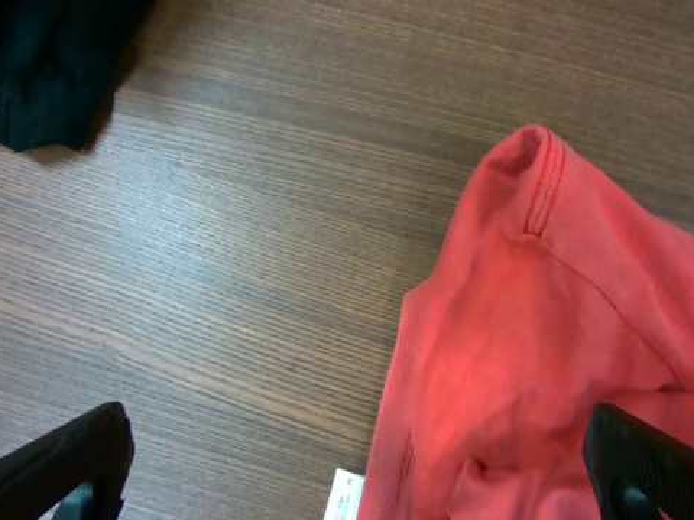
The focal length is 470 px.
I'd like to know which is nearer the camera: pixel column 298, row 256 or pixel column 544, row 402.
pixel column 544, row 402
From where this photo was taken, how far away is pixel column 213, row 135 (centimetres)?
23 cm
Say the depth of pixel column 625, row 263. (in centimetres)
19 cm
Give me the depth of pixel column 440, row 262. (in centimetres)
22 cm
